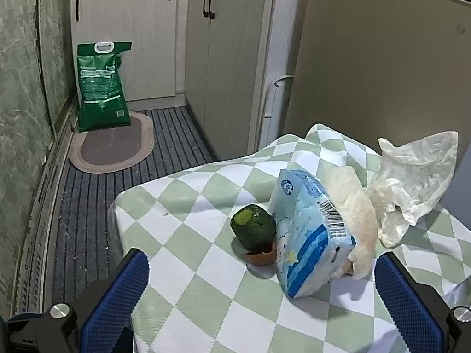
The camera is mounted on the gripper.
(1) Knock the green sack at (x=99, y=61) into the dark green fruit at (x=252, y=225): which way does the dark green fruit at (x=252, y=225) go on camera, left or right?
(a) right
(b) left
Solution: (a) right
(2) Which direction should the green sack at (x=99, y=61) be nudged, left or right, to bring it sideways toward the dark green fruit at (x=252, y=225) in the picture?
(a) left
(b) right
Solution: (b) right
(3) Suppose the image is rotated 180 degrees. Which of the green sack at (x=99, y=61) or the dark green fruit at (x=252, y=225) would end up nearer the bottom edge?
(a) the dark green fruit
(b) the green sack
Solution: (b) the green sack
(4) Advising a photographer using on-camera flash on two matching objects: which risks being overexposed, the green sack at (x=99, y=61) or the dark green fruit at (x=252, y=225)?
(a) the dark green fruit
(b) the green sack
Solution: (a) the dark green fruit
